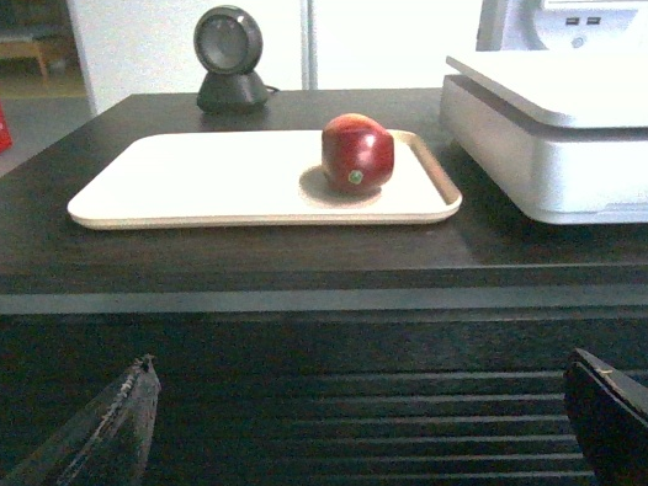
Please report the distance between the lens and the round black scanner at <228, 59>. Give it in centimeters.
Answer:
about 69.1 cm
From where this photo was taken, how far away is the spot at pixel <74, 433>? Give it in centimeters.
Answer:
about 7.5 cm
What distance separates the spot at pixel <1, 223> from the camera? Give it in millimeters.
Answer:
about 387 mm
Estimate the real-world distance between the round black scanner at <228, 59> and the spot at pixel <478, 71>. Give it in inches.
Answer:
about 15.0 in
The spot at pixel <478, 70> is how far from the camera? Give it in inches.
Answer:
about 17.3 in
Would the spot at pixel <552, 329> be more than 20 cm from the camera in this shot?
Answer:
yes
